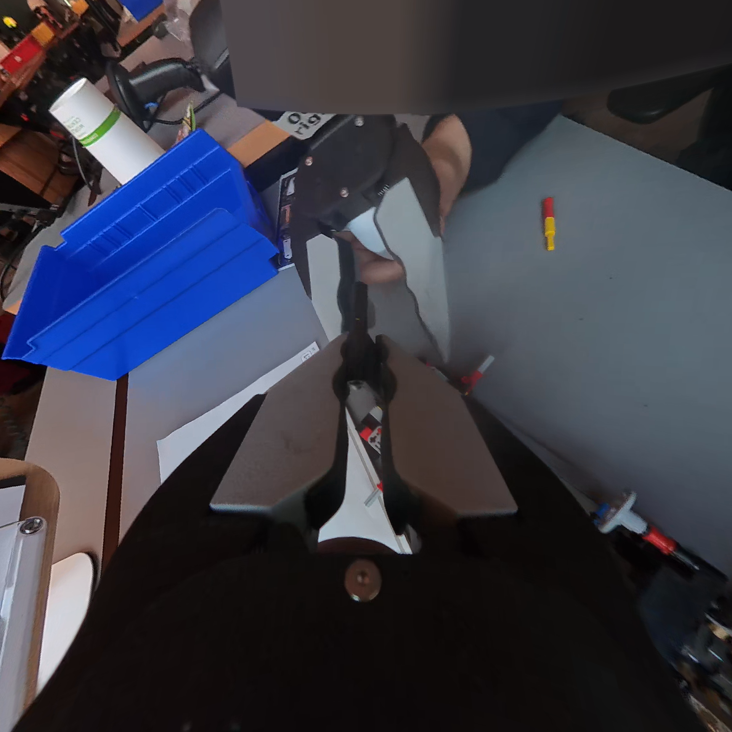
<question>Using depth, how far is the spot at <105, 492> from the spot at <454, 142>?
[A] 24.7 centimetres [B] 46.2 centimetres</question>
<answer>[B]</answer>
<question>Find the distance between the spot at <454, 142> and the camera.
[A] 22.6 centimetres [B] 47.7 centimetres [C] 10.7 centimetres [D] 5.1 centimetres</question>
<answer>[A]</answer>
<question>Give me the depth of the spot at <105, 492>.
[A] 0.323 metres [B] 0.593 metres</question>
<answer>[A]</answer>
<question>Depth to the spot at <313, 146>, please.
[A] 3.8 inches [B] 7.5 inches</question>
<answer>[B]</answer>
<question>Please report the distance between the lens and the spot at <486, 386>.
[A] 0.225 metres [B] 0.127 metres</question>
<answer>[A]</answer>
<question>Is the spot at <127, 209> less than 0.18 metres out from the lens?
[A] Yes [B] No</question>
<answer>[B]</answer>
